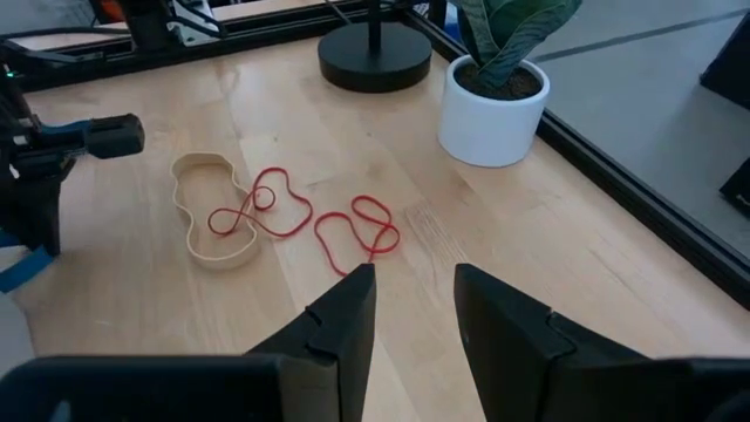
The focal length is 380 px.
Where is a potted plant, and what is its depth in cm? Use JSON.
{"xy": [496, 93], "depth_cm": 35.4}
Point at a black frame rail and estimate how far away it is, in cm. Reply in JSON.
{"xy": [272, 28], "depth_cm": 55.5}
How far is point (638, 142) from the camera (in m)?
1.746
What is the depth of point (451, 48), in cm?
51.0
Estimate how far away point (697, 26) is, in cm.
255.1
